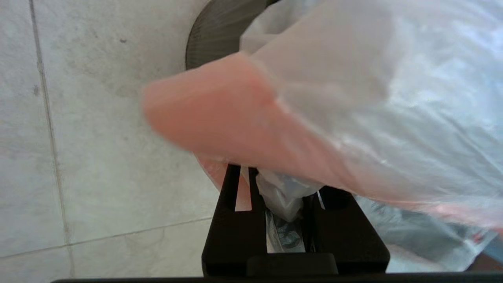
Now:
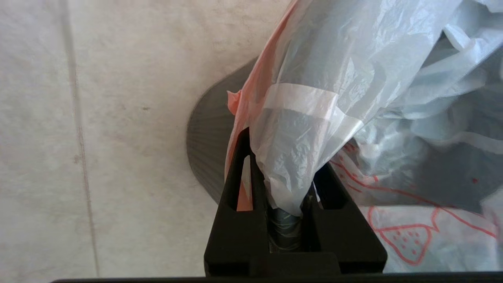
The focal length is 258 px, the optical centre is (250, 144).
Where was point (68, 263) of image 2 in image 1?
[30, 201]
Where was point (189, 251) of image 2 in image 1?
[162, 200]
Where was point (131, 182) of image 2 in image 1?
[102, 124]
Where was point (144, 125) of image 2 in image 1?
[120, 61]
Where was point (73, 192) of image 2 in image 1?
[33, 127]
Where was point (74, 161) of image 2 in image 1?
[34, 92]
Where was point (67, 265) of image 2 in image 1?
[29, 203]
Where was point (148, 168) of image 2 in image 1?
[122, 110]
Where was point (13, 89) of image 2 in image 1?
out of view
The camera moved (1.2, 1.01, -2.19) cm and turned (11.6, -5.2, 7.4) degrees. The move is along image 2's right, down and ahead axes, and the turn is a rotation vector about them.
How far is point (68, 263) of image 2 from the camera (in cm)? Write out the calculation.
Match in image 1: (30, 201)
Lens distortion: small
Without the rotation = (30, 201) rotated by (-11.6, 5.2, -7.4) degrees = (65, 280)
Disparity in y = 280 - 263 = 17 px
Pixels from centre = 280 - 144 = 136 px
Depth = (focal length * move down - pixels from centre * move ahead) / disparity = (258 * 1.01 - 136 * (-2.19)) / 17 = (260.58 - (-297.84)) / 17 = 558.42 / 17 = 32.8 cm
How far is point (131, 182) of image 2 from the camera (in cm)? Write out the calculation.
Match in image 1: (102, 124)
Lens distortion: small
Without the rotation = (102, 124) rotated by (-11.6, 5.2, -7.4) degrees = (132, 193)
Disparity in y = 193 - 182 = 11 px
Pixels from centre = 193 - 144 = 49 px
Depth = (focal length * move down - pixels from centre * move ahead) / disparity = (258 * 1.01 - 49 * (-2.19)) / 11 = (260.58 - (-107.31)) / 11 = 367.89 / 11 = 33.4 cm
